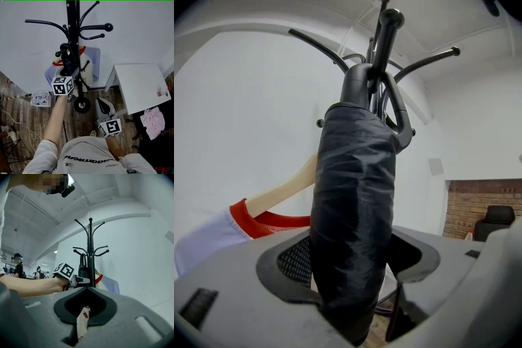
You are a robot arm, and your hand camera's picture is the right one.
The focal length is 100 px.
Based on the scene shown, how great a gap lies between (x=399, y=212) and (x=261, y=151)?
882mm

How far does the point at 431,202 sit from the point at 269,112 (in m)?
1.65

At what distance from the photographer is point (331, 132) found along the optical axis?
80 mm

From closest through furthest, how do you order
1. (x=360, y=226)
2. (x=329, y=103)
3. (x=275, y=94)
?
(x=360, y=226) → (x=275, y=94) → (x=329, y=103)

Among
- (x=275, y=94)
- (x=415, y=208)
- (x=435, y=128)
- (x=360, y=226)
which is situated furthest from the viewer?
(x=435, y=128)

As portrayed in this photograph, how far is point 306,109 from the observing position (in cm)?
39.6

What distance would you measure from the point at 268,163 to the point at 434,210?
157.3 centimetres

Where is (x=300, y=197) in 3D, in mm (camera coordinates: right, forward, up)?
(-188, 377, -92)

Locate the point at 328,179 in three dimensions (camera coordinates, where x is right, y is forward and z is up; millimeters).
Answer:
(-14, 75, -4)

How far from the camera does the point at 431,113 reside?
119.9 centimetres

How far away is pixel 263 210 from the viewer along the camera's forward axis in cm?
9.2

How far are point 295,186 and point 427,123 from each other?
5.594ft

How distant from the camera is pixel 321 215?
0.07 m

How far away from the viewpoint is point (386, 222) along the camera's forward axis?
2.95 inches

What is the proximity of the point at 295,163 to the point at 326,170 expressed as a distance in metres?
0.35

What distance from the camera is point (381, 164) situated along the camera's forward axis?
0.248ft

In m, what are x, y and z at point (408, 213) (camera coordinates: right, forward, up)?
(0.499, 0.749, -0.328)

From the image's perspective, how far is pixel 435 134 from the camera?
1.08m

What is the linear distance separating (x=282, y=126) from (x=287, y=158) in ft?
0.44

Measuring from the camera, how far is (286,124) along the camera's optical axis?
35.8cm

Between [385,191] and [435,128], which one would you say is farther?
[435,128]

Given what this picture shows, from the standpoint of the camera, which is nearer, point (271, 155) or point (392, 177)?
point (392, 177)

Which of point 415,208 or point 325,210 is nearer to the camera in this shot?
point 325,210
